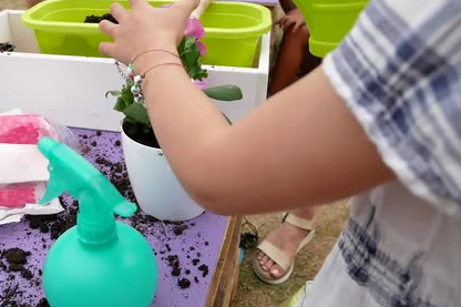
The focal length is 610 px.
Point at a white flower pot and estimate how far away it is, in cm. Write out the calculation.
Position in the image: (156, 183)
Edges: (121, 130), (184, 219)
Size in the image = √((184 - 121)² + (219 - 130)²) = 109 px
Real size ≈ 12.5 cm
Depth = focal length · real size / size in the image = 610 · 12.5 / 109 = 70.0 cm
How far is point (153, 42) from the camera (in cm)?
55.4
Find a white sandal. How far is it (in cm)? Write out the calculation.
Position in the image: (280, 254)
Edges: (263, 280), (305, 219)
Size in the image = √((305 - 263)² + (280 - 219)²) = 74 px
Real size ≈ 14.2 cm
Depth = focal length · real size / size in the image = 610 · 14.2 / 74 = 117.1 cm
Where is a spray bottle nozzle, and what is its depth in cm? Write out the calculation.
Position in the image: (84, 191)
Edges: (41, 139), (114, 234)
Size in the image = √((114 - 41)² + (234 - 139)²) = 120 px
Real size ≈ 10.8 cm
Depth = focal length · real size / size in the image = 610 · 10.8 / 120 = 54.9 cm
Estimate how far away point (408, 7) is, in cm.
39.7
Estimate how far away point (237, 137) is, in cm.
44.2
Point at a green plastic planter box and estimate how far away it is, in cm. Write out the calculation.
Position in the image: (85, 37)
Edges: (23, 23), (265, 32)
Size in the image = √((265 - 23)² + (32 - 23)²) = 242 px
Real size ≈ 36.2 cm
Depth = focal length · real size / size in the image = 610 · 36.2 / 242 = 91.2 cm
